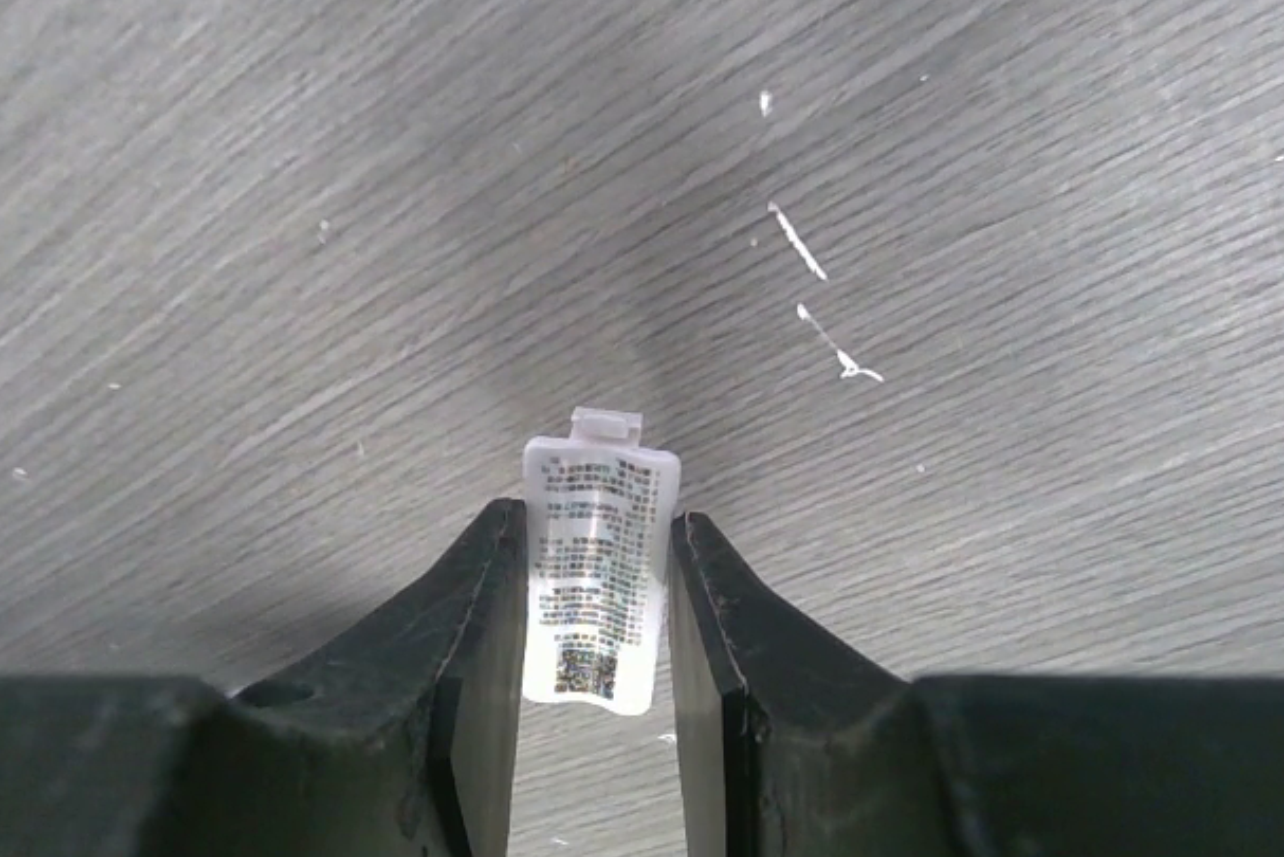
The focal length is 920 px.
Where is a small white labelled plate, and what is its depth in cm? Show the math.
Location: (595, 576)
Edges: (601, 411), (601, 707)
Size in pixels = 707 - 411 = 296 px
Physical size: about 5.2 cm
Depth = focal length * physical size / size in pixels = 920 * 5.2 / 296 = 16.2 cm
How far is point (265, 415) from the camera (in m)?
0.211
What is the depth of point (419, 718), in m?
0.068
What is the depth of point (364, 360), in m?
0.199
